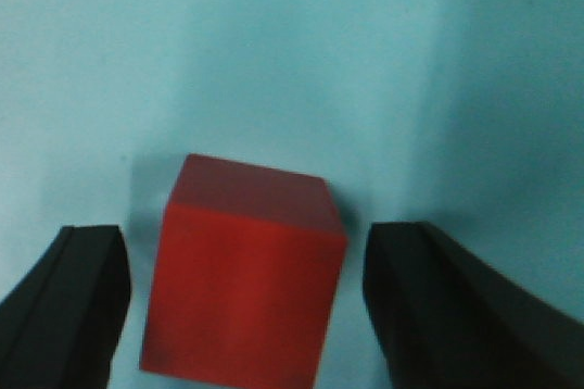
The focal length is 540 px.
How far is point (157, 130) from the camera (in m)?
0.15
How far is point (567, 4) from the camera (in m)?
0.14
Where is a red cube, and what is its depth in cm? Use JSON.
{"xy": [250, 256], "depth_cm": 11.5}
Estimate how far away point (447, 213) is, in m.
0.15
